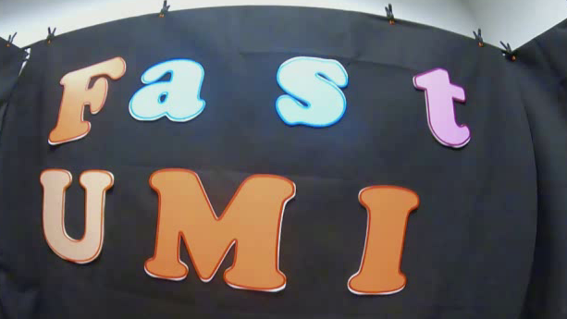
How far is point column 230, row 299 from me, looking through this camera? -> 0.68 meters
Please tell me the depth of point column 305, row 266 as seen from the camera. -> 0.70 meters
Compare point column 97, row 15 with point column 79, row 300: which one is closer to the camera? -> Point column 79, row 300
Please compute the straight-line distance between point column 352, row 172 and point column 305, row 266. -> 0.30 meters
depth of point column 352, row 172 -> 0.76 meters
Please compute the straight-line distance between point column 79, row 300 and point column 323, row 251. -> 0.76 meters
